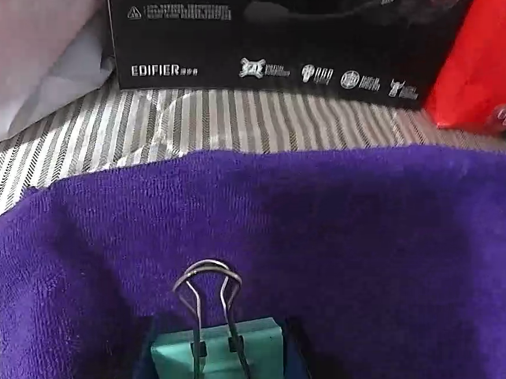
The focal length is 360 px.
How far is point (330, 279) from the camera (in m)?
0.140
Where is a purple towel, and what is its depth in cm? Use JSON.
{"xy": [408, 264], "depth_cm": 14.6}
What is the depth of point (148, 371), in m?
0.096
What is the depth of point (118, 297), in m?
0.121
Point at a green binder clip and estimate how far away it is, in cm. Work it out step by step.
Pixel: (231, 363)
Edges: (152, 342), (276, 322)
Size in the image = √((276 - 152)² + (342 - 322)²) = 126 px
Physical size ≈ 3.9 cm
Depth = focal length × physical size / size in the image = 360 × 3.9 / 126 = 11.1 cm
